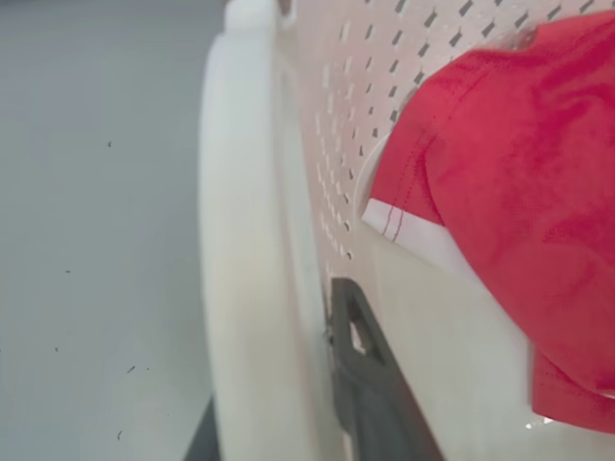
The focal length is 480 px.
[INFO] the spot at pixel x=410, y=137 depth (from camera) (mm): 193
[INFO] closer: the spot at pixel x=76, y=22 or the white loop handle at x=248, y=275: white loop handle at x=248, y=275
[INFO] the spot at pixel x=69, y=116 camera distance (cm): 23.2
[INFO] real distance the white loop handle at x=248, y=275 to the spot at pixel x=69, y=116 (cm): 21.4
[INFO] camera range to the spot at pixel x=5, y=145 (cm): 23.3
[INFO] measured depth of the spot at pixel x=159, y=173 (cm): 22.8
